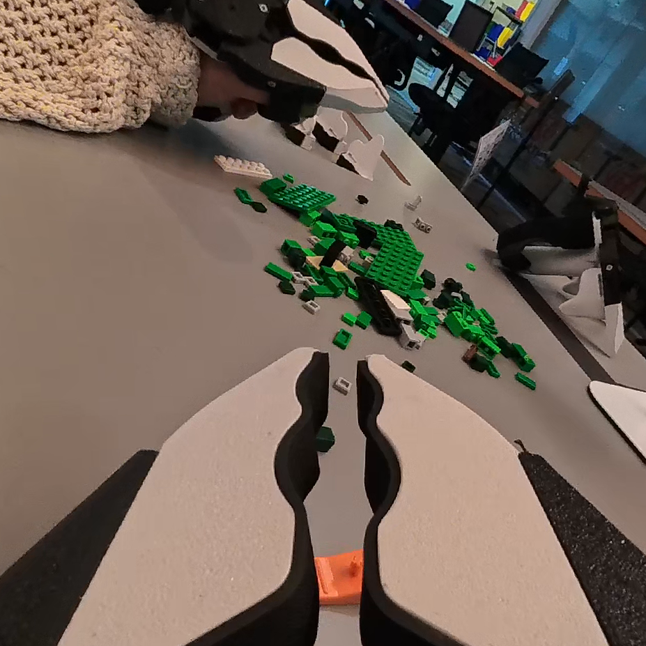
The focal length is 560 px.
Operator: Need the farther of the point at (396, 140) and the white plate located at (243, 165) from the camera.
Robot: point at (396, 140)
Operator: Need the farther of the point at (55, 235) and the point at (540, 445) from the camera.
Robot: point at (540, 445)
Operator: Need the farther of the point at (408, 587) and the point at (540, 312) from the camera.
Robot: point at (540, 312)
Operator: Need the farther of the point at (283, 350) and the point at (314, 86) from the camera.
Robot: point at (314, 86)
